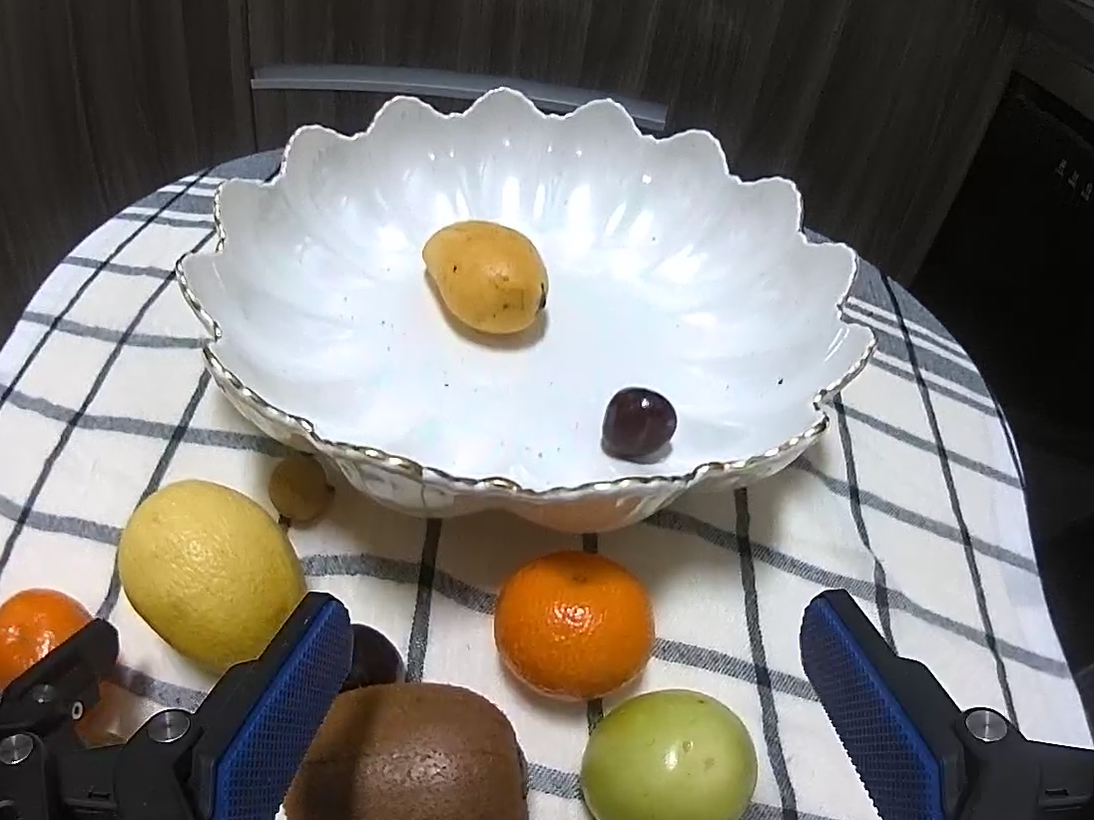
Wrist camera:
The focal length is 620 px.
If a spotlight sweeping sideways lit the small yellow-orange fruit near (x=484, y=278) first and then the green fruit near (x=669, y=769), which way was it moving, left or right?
right

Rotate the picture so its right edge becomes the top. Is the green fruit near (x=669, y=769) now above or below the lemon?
above

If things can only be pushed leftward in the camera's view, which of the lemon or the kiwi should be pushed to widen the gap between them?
the lemon

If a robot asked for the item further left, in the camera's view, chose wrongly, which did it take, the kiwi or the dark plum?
the dark plum

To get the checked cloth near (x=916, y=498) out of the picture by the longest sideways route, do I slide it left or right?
left

